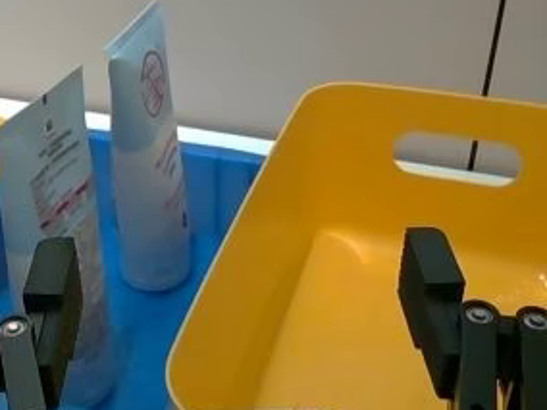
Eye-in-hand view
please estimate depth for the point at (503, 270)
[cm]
45.9 centimeters
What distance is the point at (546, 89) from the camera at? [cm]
58.8 centimeters
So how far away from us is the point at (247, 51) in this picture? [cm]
62.8 centimeters
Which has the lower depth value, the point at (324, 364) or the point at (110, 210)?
The point at (324, 364)
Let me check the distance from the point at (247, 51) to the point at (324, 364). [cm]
30.8 centimeters
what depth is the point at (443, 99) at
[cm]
42.0 centimeters
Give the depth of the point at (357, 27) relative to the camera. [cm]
59.6 centimeters
